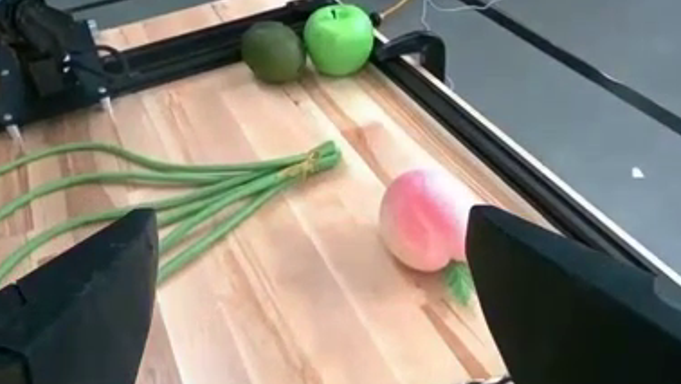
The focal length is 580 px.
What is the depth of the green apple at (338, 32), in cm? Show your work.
True span ≈ 8.0 cm
Edge pixels: (338, 4), (338, 74)
Apparent span = 74 − 4 = 70 px
Depth = focal length × true span / apparent span = 580 × 8.0 / 70 = 66.3 cm
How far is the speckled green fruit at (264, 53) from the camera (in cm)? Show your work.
True span ≈ 7.5 cm
Edge pixels: (242, 53), (305, 53)
Apparent span = 305 − 242 = 63 px
Depth = focal length × true span / apparent span = 580 × 7.5 / 63 = 69.0 cm
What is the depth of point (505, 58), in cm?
229.8
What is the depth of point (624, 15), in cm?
247.8
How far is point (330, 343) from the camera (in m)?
0.41
